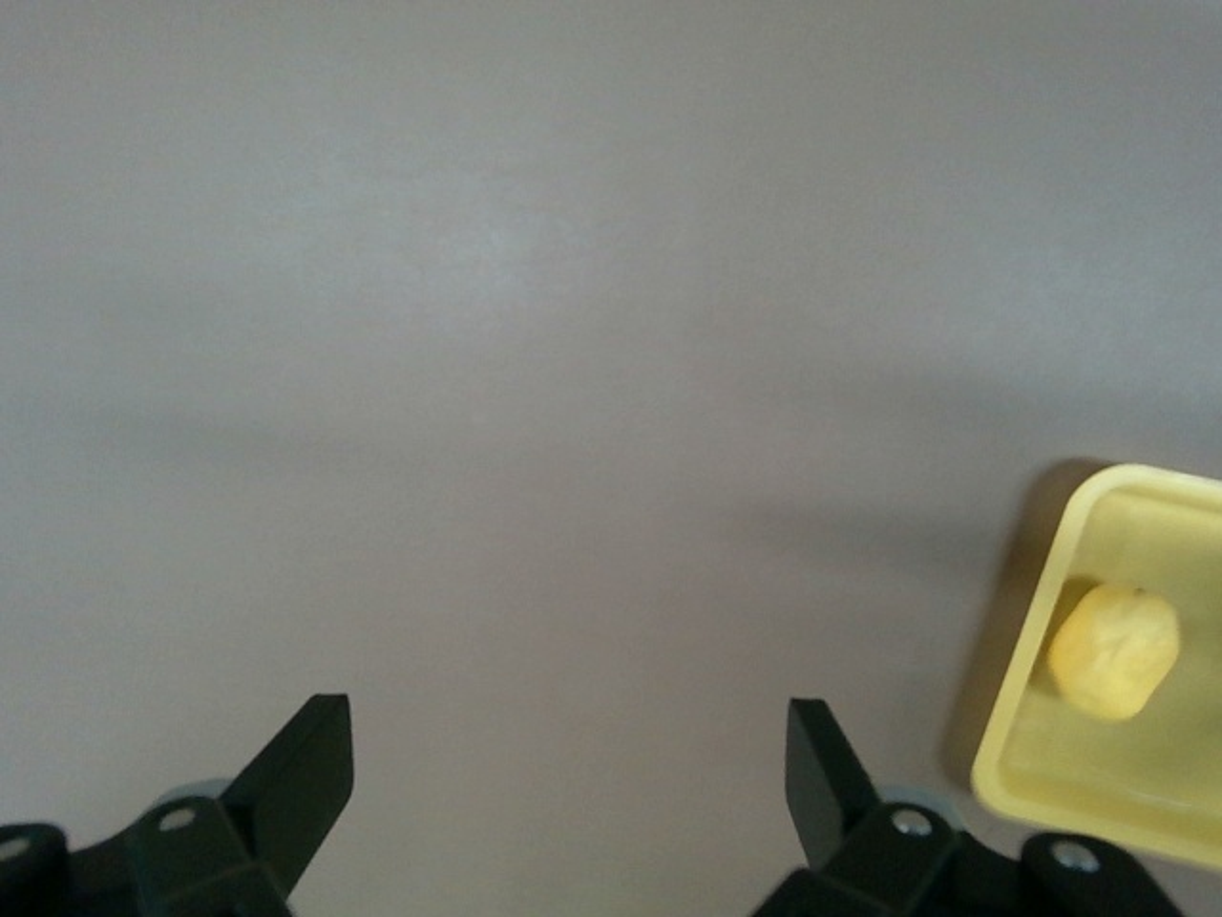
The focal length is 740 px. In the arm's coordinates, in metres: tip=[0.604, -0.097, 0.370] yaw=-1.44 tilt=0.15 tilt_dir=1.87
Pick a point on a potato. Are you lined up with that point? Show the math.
Potato: at (1114, 650)
Where the gripper would land: (679, 495)
Error right in the picture ~ 0.276 m
Error up in the picture ~ -0.093 m
Picture right, in the arm's axes = (cos(yaw), sin(yaw)) = (cos(-1.44), sin(-1.44)) = (0.130, -0.991)
Picture up, in the arm's axes = (-sin(yaw), cos(yaw)) = (0.991, 0.130)
Move = error right * picture right + error up * picture up = 0.276 * (0.130, -0.991) + (-0.093) * (0.991, 0.130) = (-0.056, -0.286) m
Goal = tip + move = (0.604, -0.097) + (-0.056, -0.286) = (0.548, -0.383) m
Distance to move = sqrt((-0.056)**2 + (-0.286)**2) = 0.291 m
Lined up (within 0.02 m)? 0.291 >= 0.02, so no
